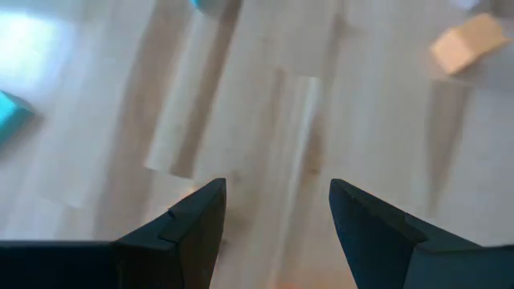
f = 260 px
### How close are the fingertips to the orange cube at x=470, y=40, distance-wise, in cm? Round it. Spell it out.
twenty centimetres

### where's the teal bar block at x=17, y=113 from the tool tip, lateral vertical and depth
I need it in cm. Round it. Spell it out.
twenty-four centimetres left, then zero centimetres up, then fourteen centimetres forward

